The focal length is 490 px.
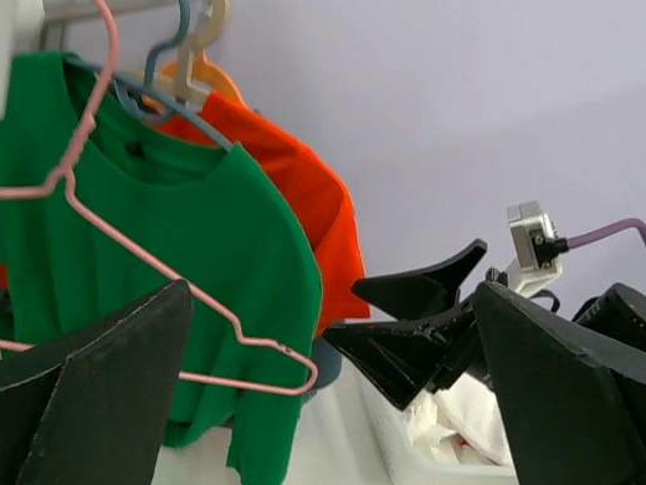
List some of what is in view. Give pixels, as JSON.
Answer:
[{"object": "blue hanger", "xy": [184, 16]}, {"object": "pale wooden hanger", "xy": [220, 8]}]

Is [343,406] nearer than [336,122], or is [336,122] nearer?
[336,122]

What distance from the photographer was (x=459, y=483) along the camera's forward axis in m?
0.686

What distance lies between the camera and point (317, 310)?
37.3 centimetres

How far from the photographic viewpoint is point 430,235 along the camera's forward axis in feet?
2.601

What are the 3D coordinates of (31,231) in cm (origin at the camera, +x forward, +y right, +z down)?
(50.1, -29.6, -1.1)

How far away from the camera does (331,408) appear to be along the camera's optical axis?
77.3cm

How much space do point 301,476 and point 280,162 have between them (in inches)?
16.83

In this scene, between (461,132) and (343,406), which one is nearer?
(461,132)

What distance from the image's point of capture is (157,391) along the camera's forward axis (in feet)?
0.400

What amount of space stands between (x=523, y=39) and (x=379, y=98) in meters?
0.212

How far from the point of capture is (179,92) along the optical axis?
502mm

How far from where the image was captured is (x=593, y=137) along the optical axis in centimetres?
71.9

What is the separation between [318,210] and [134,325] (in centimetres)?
36.7

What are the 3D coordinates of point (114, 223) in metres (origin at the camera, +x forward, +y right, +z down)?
(0.432, -0.183, -0.017)

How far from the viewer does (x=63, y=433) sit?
8.2 centimetres

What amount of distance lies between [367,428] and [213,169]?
0.543 m

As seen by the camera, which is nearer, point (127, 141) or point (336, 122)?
point (127, 141)
